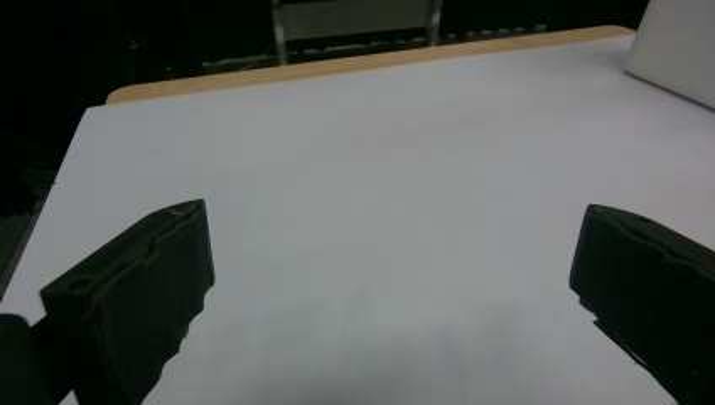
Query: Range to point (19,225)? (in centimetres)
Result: 109.6 cm.
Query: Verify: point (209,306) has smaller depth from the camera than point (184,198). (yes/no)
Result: Yes.
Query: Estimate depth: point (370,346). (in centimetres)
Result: 17.4 cm.
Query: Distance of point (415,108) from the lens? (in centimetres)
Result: 35.4 cm.
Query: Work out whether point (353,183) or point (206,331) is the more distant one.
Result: Point (353,183).
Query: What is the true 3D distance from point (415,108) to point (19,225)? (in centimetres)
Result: 131.7 cm.
